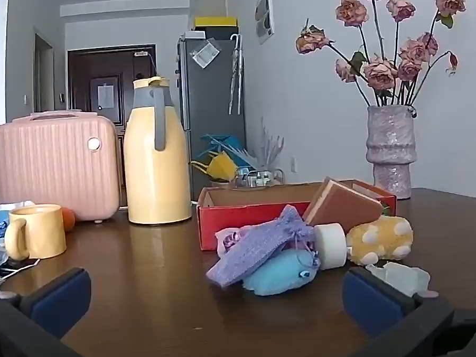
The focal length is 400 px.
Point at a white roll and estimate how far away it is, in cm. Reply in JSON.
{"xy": [330, 241], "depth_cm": 48.0}
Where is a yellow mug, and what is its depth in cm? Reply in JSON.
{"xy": [36, 229], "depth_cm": 58.4}
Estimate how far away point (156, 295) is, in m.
0.451
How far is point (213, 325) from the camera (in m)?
0.369
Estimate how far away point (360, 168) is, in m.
1.563
